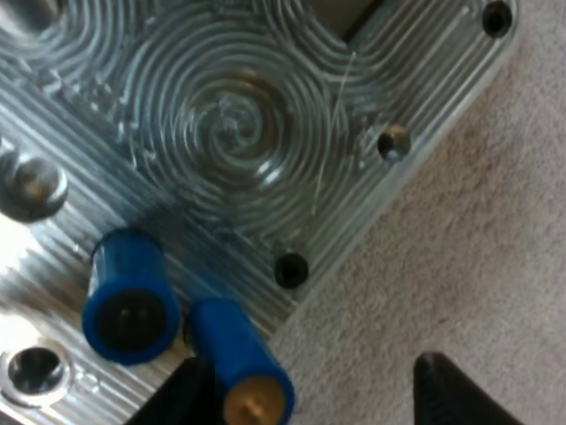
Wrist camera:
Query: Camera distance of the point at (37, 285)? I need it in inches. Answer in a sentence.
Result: The z-distance from the camera to the point at (37, 285) is 5.9 inches.
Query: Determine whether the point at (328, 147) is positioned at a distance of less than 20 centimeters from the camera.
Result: yes
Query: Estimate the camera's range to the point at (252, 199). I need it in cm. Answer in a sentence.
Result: The z-distance from the camera to the point at (252, 199) is 16.1 centimeters.
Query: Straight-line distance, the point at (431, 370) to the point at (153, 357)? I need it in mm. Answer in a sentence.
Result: Measured point to point, the point at (431, 370) and the point at (153, 357) are 52 millimeters apart.
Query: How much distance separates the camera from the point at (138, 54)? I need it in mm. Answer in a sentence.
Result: Along the camera's viewing axis, the point at (138, 54) is 148 millimeters out.
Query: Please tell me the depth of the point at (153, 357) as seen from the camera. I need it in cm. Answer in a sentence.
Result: The range from the camera to the point at (153, 357) is 11.2 centimeters.
